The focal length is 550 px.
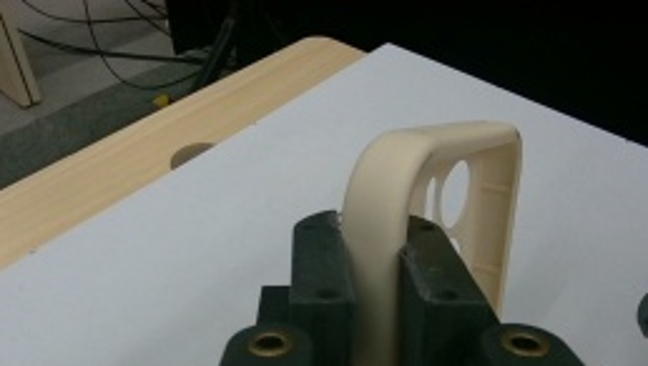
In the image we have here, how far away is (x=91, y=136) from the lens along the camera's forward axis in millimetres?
1538

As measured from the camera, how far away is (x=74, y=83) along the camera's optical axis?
1.75m

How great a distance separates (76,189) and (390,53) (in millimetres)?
323

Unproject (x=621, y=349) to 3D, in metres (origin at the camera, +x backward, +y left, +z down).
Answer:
(-0.308, -0.171, 0.096)

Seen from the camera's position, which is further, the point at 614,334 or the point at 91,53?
the point at 91,53

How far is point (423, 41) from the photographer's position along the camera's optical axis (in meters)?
1.21

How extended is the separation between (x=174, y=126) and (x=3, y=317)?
0.23 m

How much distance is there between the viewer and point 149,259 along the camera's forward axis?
34.5 centimetres

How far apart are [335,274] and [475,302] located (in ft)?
0.07

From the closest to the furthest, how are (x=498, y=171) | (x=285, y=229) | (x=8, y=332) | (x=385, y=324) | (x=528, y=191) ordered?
(x=385, y=324) < (x=498, y=171) < (x=8, y=332) < (x=285, y=229) < (x=528, y=191)

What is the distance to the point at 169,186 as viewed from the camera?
1.311ft

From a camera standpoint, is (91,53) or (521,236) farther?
(91,53)

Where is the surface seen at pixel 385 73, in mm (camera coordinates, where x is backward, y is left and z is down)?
(-532, -59, -104)

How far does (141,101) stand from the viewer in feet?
5.51

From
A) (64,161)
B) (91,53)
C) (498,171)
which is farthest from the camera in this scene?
(91,53)

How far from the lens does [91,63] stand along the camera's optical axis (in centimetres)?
183.7

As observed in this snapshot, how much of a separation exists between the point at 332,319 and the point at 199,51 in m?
1.80

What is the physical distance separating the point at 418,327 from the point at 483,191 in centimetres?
11.1

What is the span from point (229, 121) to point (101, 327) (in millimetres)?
244

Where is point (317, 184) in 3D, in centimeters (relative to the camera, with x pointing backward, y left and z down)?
(-40.8, 0.5, 0.1)

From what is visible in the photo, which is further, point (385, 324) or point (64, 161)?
point (64, 161)

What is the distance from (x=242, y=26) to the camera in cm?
146.9

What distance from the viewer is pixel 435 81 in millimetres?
524
